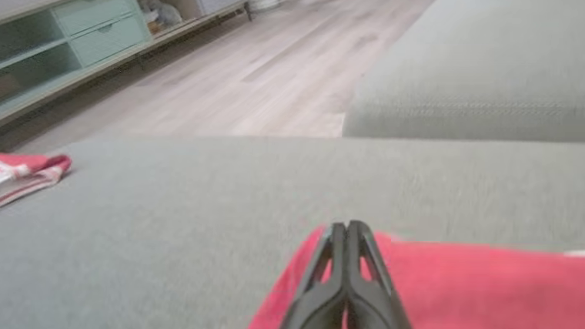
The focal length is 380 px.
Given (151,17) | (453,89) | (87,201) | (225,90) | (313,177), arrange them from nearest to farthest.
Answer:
(313,177), (87,201), (453,89), (225,90), (151,17)

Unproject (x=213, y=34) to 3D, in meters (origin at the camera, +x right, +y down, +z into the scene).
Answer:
(-0.556, -0.930, 2.933)

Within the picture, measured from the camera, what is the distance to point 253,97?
1651 mm

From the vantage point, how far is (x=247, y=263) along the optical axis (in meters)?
0.230

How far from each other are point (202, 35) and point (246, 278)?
9.950ft

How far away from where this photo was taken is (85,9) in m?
2.037

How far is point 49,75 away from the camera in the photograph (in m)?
2.108

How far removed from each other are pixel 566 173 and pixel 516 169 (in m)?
0.032

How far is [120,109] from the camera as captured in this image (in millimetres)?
1966

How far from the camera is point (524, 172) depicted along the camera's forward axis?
0.241 m

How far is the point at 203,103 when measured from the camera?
5.710 ft

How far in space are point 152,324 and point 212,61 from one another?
2259 millimetres

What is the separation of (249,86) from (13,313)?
1.576 m

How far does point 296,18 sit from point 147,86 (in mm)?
1160

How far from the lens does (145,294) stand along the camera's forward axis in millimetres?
232

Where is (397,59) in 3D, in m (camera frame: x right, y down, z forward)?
(0.155, -0.154, 0.562)

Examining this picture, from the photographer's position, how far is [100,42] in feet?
6.928

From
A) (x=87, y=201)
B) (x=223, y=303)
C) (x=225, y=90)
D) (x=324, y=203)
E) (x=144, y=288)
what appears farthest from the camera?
(x=225, y=90)

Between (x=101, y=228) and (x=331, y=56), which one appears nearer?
(x=101, y=228)

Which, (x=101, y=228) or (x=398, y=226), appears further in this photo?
(x=101, y=228)

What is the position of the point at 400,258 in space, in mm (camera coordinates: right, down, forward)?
(51, 44, 170)

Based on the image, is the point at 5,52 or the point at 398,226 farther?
the point at 5,52

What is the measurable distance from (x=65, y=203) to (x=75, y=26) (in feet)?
6.393
